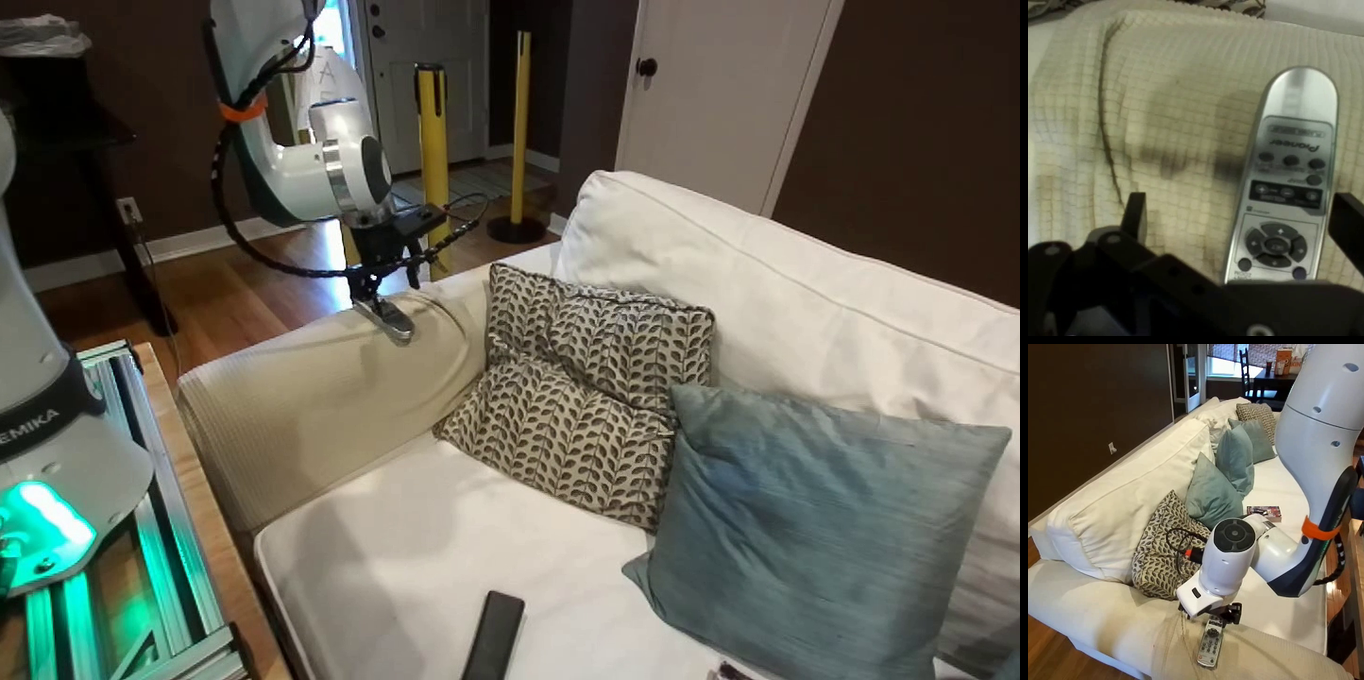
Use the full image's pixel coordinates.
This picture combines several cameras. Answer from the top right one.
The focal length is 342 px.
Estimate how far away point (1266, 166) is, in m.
0.169
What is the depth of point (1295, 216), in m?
0.171
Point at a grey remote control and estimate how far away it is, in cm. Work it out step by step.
Pixel: (1286, 205)
Endpoints: (1244, 171), (1332, 187)
Span in the image = √((1332 - 1244)² + (187 - 171)²) = 89 px
Actual span ≈ 4.3 cm
Depth = focal length · actual span / span in the image = 342 · 4.3 / 89 = 16.5 cm
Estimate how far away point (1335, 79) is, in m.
0.214
